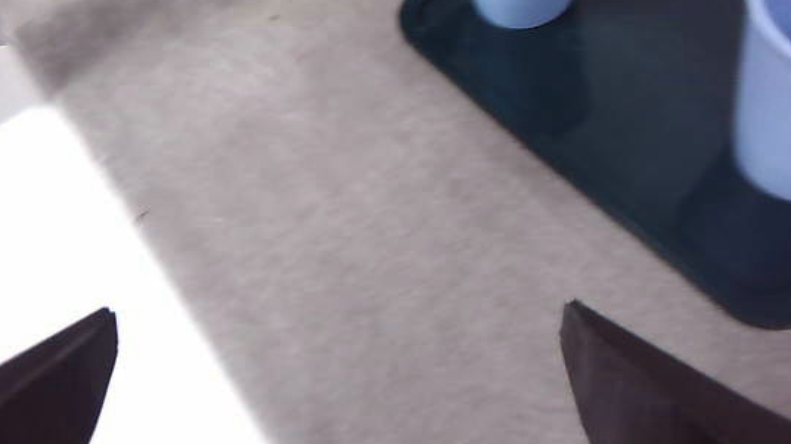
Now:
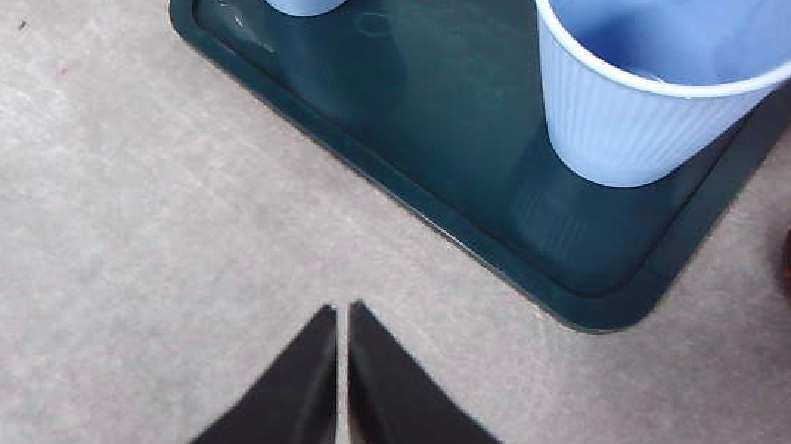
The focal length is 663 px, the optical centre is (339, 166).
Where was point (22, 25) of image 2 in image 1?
[274, 18]
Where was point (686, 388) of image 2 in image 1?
out of view
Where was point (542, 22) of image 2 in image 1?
[749, 27]
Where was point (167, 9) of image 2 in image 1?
[395, 15]
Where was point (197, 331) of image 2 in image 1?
[389, 272]
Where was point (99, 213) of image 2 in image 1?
[318, 168]
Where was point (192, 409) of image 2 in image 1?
[378, 332]
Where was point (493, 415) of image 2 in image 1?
hidden
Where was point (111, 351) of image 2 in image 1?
[316, 277]
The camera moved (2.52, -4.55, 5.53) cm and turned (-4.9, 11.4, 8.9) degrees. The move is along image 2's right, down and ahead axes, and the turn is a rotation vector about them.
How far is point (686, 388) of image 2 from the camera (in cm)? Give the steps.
Match in image 1: out of view, so can't triangulate
Depth ≈ 24.9 cm
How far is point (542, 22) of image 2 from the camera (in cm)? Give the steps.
Match in image 1: (749, 27)
Lens distortion: small
Without the rotation = (749, 27) rotated by (4.9, -11.4, -8.9) degrees = (565, -66)
Shift in y = -66 - 22 = -88 px
Pixels from centre = -66 - 166 = -232 px
Depth = (focal length · move down - pixels from centre · move ahead) / shift = (663 · (-4.55) - (-232) · 5.53) / (-88) = (-3016.65 - (-1282.96)) / (-88) = -1733.69 / (-88) = 19.7 cm
